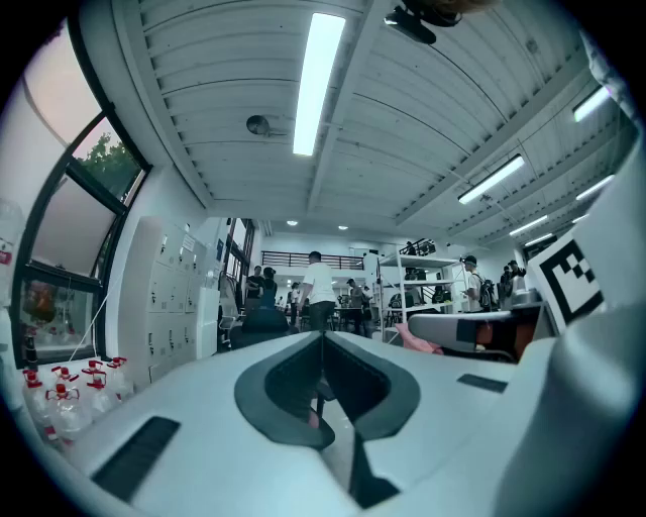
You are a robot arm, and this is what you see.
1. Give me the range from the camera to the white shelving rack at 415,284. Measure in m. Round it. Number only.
2.3
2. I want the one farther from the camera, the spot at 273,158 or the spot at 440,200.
spot at 440,200
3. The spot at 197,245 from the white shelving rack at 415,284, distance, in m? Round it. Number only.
3.3
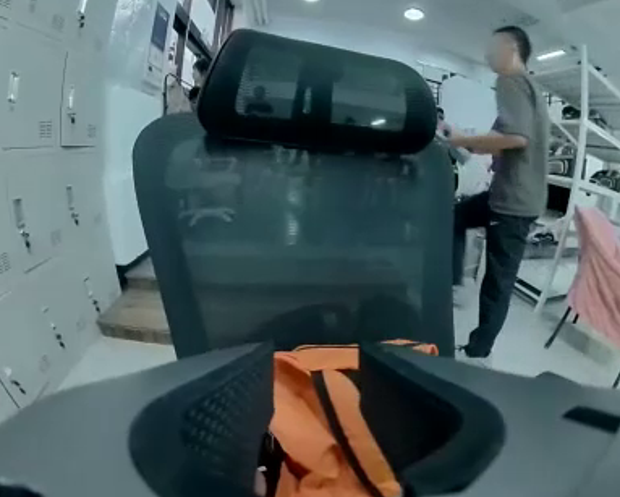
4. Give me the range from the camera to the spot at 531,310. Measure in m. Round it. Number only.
1.5
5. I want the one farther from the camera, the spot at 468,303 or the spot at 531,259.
spot at 531,259
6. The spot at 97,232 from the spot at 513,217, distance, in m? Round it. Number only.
2.0
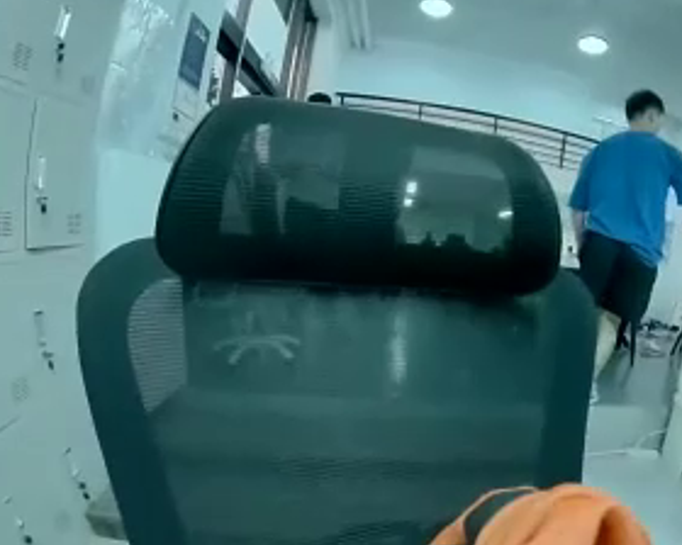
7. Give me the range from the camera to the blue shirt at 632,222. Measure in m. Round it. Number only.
1.3
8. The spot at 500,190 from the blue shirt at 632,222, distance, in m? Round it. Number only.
1.5
